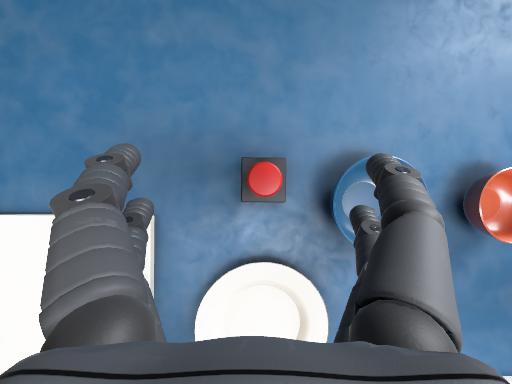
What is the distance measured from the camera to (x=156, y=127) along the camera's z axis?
0.965 ft

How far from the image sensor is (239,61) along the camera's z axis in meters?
0.298

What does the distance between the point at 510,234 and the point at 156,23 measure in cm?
56.0

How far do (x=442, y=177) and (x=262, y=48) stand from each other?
0.319m

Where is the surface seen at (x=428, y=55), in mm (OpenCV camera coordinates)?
(250, -198, 309)

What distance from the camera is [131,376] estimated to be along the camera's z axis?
29mm

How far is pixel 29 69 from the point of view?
0.286 m

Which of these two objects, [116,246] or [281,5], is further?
[281,5]

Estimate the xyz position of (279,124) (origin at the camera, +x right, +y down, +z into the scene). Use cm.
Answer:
(3.3, -9.5, 30.1)

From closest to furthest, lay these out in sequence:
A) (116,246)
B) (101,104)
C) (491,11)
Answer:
1. (116,246)
2. (101,104)
3. (491,11)

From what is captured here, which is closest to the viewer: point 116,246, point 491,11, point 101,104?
point 116,246

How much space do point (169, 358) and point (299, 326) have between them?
1.060 ft

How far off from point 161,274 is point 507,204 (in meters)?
0.501

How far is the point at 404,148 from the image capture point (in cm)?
30.9

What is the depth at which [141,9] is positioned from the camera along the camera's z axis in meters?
0.291

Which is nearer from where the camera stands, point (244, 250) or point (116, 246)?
point (116, 246)

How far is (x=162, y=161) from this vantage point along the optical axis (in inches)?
11.62

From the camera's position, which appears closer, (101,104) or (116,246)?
(116,246)

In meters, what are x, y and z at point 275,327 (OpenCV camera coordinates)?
(0.027, 0.190, 0.299)

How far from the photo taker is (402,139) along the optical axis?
1.013ft

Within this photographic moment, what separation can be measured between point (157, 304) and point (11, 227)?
21.1 centimetres

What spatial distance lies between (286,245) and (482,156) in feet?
1.042

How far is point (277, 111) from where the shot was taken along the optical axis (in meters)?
0.301
